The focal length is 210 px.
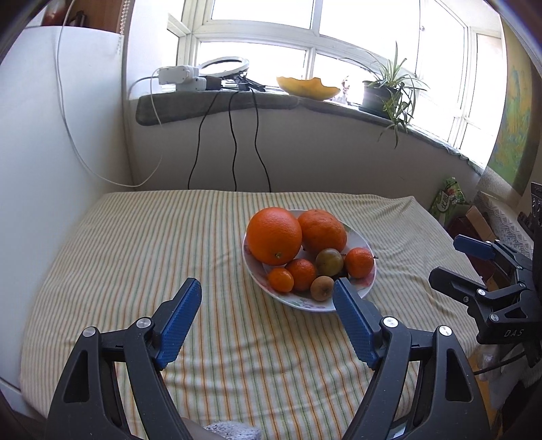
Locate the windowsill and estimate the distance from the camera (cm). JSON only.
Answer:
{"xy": [216, 106], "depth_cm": 43.6}

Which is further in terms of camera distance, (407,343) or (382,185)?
(382,185)

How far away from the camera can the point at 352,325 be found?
0.262 ft

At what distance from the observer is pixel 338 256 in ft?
0.77

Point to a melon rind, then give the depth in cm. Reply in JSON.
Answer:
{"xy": [307, 87], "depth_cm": 44.4}

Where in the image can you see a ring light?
[223,66]

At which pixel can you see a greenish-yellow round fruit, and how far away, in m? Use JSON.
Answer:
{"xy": [329, 261], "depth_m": 0.231}

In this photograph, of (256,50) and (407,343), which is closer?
(407,343)

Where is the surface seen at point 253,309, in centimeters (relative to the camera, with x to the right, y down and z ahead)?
(-1.5, 9.5, 22.0)

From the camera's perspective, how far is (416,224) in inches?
15.70

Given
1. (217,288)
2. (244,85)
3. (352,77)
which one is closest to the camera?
(217,288)

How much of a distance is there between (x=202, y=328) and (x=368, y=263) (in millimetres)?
203

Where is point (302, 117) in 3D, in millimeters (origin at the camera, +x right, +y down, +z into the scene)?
(92, -277, 482)

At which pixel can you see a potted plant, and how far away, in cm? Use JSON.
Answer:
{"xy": [389, 90], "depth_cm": 41.5}

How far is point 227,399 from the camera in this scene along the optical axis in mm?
136

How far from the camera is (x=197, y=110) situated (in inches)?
17.12

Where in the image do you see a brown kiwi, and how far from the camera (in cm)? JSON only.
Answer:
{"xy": [322, 288], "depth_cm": 20.9}

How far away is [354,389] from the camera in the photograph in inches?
5.79

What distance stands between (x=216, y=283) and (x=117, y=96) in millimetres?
523

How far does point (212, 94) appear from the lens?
0.42 metres

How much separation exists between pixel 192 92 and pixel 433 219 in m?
0.69

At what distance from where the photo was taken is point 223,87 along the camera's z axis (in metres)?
0.50
